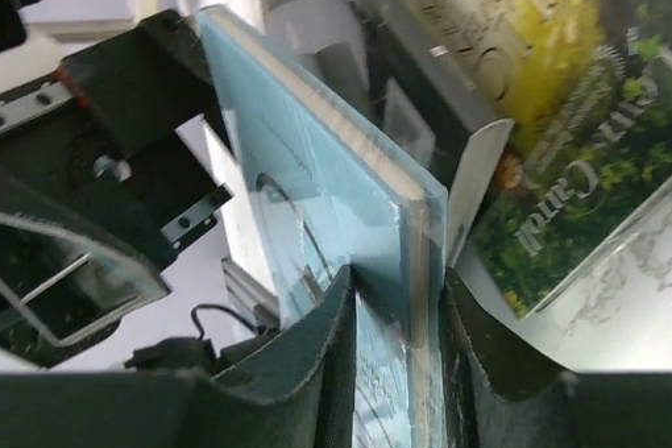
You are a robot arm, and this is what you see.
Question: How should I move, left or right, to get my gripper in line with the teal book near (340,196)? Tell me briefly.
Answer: My answer: left.

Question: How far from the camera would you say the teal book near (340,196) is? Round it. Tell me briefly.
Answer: Roughly 14 cm from the viewpoint.

